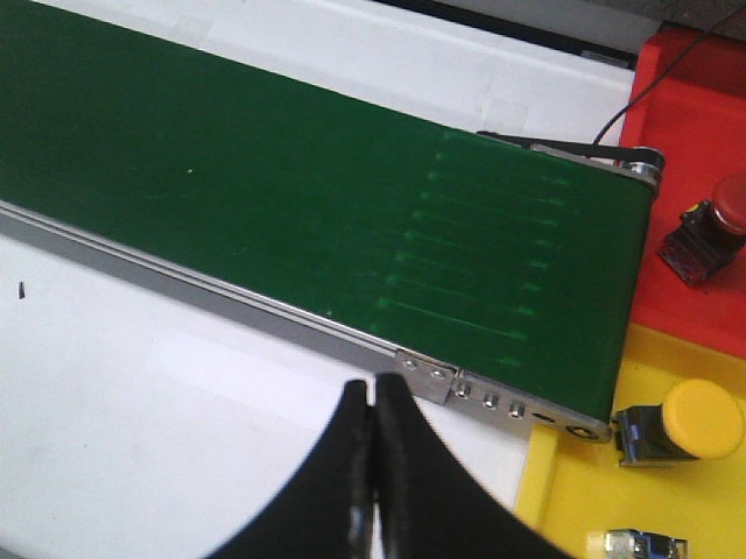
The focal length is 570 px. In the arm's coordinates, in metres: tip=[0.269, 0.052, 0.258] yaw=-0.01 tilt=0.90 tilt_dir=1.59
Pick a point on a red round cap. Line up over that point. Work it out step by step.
Red round cap: at (729, 197)
Where the gripper would land: (399, 526)
Gap right in the image ≈ 0.195 m
Gap up in the image ≈ 0.162 m
Image right, in the arm's axes = (cos(yaw), sin(yaw)) = (cos(-0.01), sin(-0.01)) = (1.000, -0.010)
Image up, in the arm's axes = (-sin(yaw), cos(yaw)) = (0.010, 1.000)
Move = gap right × image right + gap up × image up = 0.195 × (1.000, -0.010) + 0.162 × (0.010, 1.000) = (0.197, 0.160) m
Goal = tip + move = (0.269, 0.052) + (0.197, 0.160) = (0.466, 0.212) m
Distance to move = √(0.197² + 0.160²) = 0.254 m
Lined up already (within 0.02 m)? 0.254 ≥ 0.02, so no
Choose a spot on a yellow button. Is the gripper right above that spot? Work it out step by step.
Yellow button: at (703, 418)
Where the gripper would land: (399, 526)
Gap right in the image ≈ 0.147 m
Gap up in the image ≈ 0.040 m
Image right, in the arm's axes = (cos(yaw), sin(yaw)) = (cos(-0.01), sin(-0.01)) = (1.000, -0.010)
Image up, in the arm's axes = (-sin(yaw), cos(yaw)) = (0.010, 1.000)
Move = gap right × image right + gap up × image up = 0.147 × (1.000, -0.010) + 0.040 × (0.010, 1.000) = (0.147, 0.039) m
Goal = tip + move = (0.269, 0.052) + (0.147, 0.039) = (0.416, 0.091) m
Distance to move = √(0.147² + 0.039²) = 0.152 m
Lined up (within 0.02 m)? 0.152 ≥ 0.02, so no
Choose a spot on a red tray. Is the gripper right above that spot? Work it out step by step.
Red tray: at (692, 115)
Where the gripper would land: (399, 526)
Gap right in the image ≈ 0.242 m
Gap up in the image ≈ 0.289 m
Image right, in the arm's axes = (cos(yaw), sin(yaw)) = (cos(-0.01), sin(-0.01)) = (1.000, -0.010)
Image up, in the arm's axes = (-sin(yaw), cos(yaw)) = (0.010, 1.000)
Move = gap right × image right + gap up × image up = 0.242 × (1.000, -0.010) + 0.289 × (0.010, 1.000) = (0.245, 0.287) m
Goal = tip + move = (0.269, 0.052) + (0.245, 0.287) = (0.514, 0.339) m
Distance to move = √(0.245² + 0.287²) = 0.377 m
Lined up (within 0.02 m)? 0.377 ≥ 0.02, so no
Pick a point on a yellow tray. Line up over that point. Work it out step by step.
Yellow tray: at (576, 495)
Where the gripper would land: (399, 526)
Gap right in the image ≈ 0.101 m
Gap up in the image ≈ 0.021 m
Image right, in the arm's axes = (cos(yaw), sin(yaw)) = (cos(-0.01), sin(-0.01)) = (1.000, -0.010)
Image up, in the arm's axes = (-sin(yaw), cos(yaw)) = (0.010, 1.000)
Move = gap right × image right + gap up × image up = 0.101 × (1.000, -0.010) + 0.021 × (0.010, 1.000) = (0.101, 0.020) m
Goal = tip + move = (0.269, 0.052) + (0.101, 0.020) = (0.370, 0.072) m
Distance to move = √(0.101² + 0.020²) = 0.103 m
Lined up already (within 0.02 m)? 0.103 ≥ 0.02, so no
